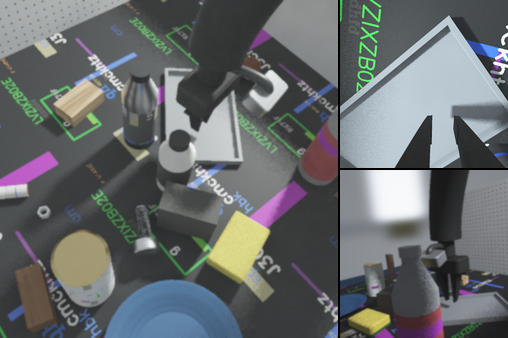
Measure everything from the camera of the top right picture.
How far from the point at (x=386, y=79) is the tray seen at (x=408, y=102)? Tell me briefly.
The distance is about 3.4 cm.
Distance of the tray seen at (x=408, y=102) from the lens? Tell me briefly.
15.6 cm.
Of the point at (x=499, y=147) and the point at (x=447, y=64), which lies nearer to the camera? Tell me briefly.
The point at (x=447, y=64) is closer.
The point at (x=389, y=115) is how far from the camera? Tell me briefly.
It's 16.3 cm away.
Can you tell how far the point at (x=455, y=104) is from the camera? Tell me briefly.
Looks like 15.4 cm.
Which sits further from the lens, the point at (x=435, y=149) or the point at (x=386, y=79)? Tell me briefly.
It would be the point at (x=435, y=149).
